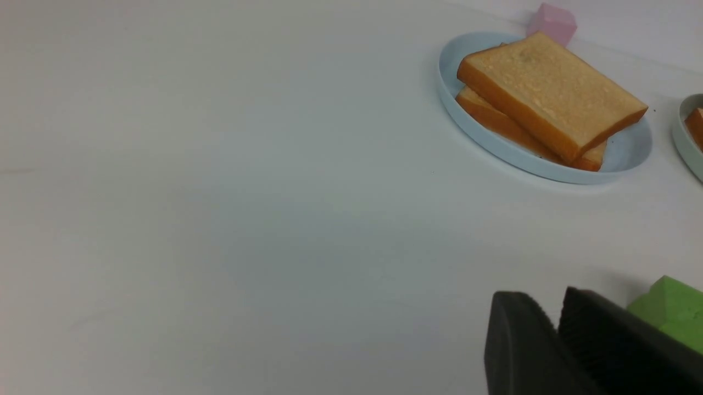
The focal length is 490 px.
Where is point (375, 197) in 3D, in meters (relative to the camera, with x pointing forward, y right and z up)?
(0.311, 0.014, 0.004)

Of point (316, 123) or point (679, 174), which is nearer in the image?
point (316, 123)

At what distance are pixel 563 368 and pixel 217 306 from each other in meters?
0.180

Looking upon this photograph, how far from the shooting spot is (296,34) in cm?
42.1

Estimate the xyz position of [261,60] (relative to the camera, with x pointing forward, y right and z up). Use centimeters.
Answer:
(38.1, -7.1, 11.0)

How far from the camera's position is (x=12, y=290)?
217mm

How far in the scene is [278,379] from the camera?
0.219 meters

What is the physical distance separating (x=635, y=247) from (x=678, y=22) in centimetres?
34.4

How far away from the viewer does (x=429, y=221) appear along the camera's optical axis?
308mm

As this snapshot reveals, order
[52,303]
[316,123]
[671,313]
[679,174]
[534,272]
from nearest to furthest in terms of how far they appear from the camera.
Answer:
[52,303] < [671,313] < [534,272] < [316,123] < [679,174]

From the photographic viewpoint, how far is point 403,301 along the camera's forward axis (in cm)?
26.3

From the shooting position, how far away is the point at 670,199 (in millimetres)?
389

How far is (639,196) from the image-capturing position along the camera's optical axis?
1.249 feet

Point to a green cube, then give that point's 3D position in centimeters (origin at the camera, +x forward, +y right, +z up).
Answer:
[670,307], at (26.1, 16.6, -5.5)

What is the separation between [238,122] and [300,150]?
1.78 inches

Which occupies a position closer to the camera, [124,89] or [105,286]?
[105,286]

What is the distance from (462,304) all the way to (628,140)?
0.802 ft

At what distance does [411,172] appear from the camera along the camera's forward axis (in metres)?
0.335
